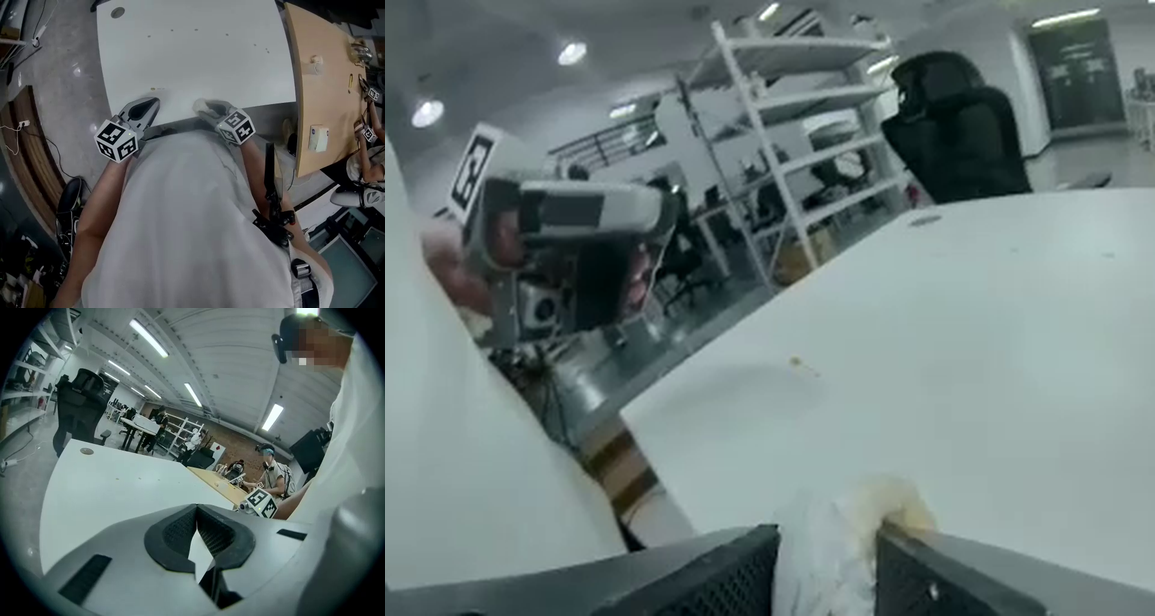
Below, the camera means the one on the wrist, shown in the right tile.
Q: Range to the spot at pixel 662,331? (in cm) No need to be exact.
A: Approximately 310 centimetres.
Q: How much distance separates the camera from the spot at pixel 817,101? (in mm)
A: Estimated at 2372 millimetres.
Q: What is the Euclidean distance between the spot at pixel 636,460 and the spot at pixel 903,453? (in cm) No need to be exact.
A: That's roughly 179 centimetres.
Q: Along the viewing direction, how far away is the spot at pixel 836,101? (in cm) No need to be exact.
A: I'd say 263 centimetres.
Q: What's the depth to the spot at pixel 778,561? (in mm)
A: Somewhere near 89 millimetres.
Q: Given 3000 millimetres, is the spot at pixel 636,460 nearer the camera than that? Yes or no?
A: yes
